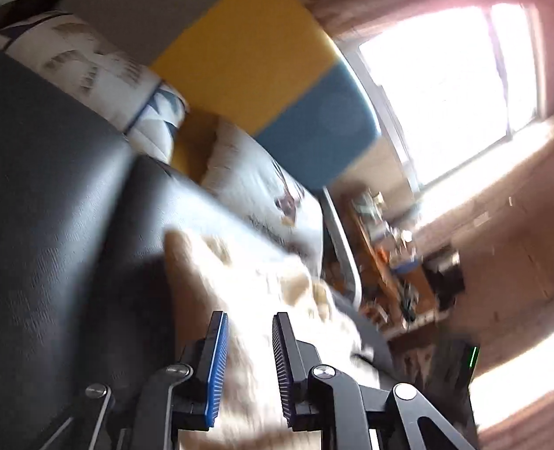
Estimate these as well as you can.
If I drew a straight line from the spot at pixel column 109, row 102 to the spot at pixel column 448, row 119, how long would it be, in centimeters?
168.6 centimeters.

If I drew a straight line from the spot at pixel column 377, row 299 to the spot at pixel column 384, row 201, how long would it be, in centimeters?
60.6 centimeters.

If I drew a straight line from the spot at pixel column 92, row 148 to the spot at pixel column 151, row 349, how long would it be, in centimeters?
16.4 centimeters.

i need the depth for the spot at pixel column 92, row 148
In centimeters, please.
17.7 centimeters.

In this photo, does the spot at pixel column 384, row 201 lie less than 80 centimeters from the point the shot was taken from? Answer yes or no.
No.

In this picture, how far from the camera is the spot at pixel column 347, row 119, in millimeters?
884 millimeters.

